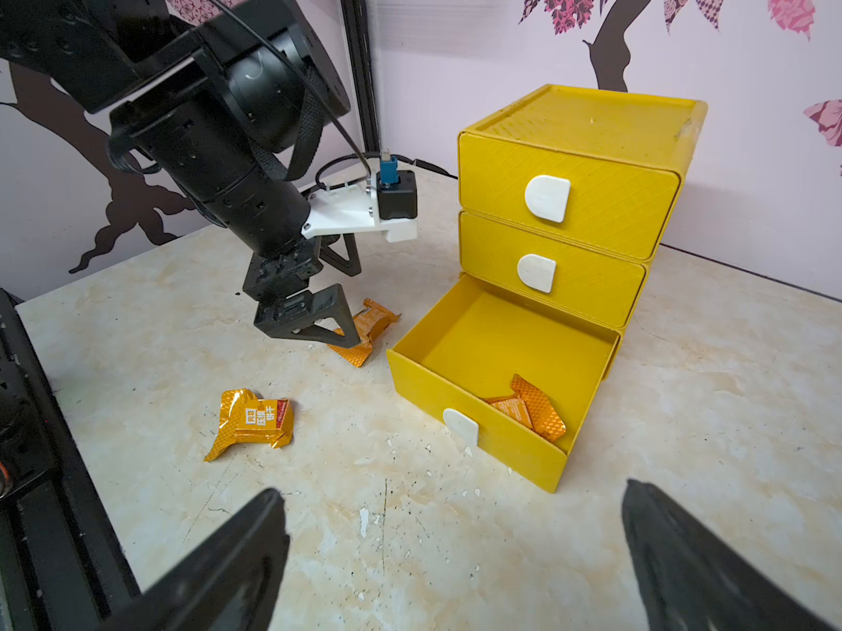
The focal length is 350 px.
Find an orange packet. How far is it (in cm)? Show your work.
Position in the image: (257, 419)
Endpoints: (239, 390), (250, 442)
Size in the image = sqrt((250 - 239)^2 + (442 - 390)^2) = 53 px
Physical size ≈ 5.5 cm
Distance from the camera = focal length * physical size / size in the image = 350 * 5.5 / 53 = 36.3 cm
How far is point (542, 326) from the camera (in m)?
0.46
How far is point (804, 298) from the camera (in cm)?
49.2
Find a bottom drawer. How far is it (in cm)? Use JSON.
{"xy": [488, 334], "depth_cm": 45.2}
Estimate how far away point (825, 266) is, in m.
0.52
